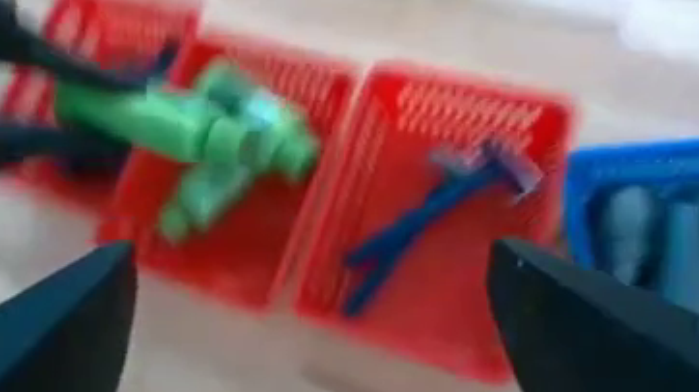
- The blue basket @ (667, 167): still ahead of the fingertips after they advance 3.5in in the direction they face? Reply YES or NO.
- YES
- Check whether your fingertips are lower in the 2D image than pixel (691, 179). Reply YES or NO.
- YES.
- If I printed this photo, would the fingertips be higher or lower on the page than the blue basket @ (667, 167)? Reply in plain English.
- In the photo, the fingertips appear lower than the blue basket @ (667, 167).
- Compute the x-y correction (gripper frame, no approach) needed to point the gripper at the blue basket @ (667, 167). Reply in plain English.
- It's 7.6in right and 2.1in down in the gripper's frame.
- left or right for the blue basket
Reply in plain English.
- Right!
